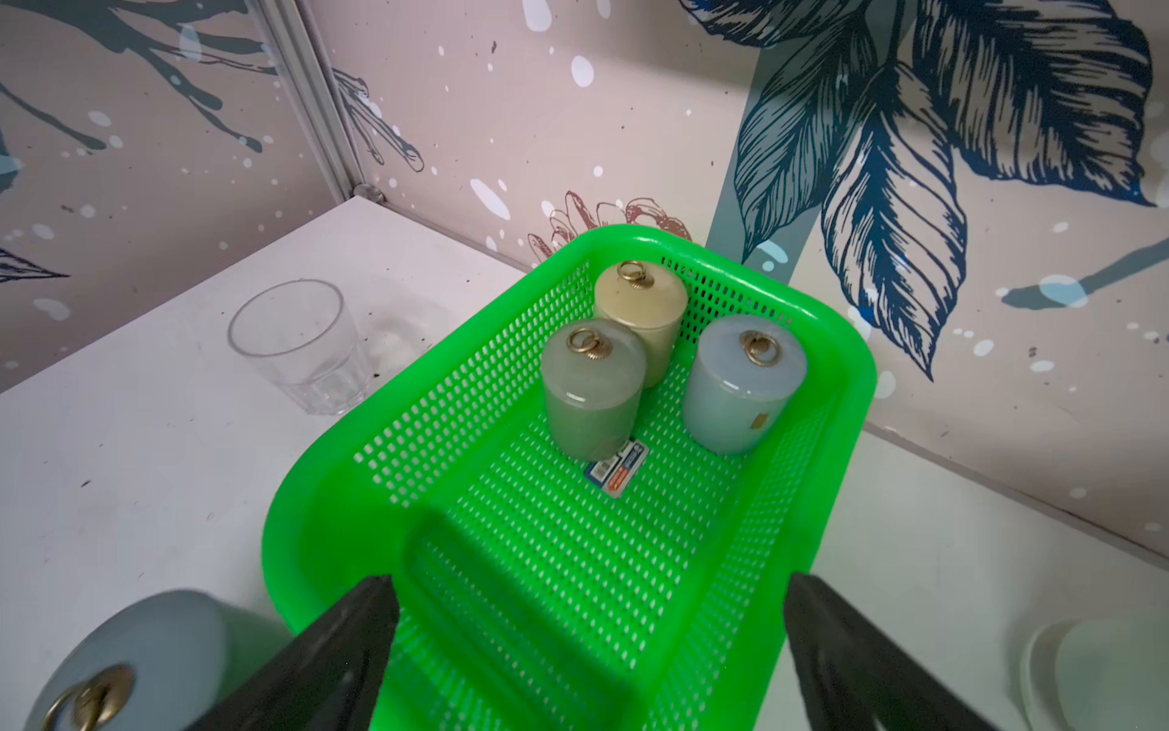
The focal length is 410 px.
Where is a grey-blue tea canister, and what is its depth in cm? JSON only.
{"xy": [594, 356], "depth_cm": 29.5}
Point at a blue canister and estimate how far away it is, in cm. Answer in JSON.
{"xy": [749, 371], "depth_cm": 29.7}
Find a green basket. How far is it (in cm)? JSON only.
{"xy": [590, 610], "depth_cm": 28.2}
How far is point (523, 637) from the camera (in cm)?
27.2
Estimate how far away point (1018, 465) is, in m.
0.364
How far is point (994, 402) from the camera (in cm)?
35.5
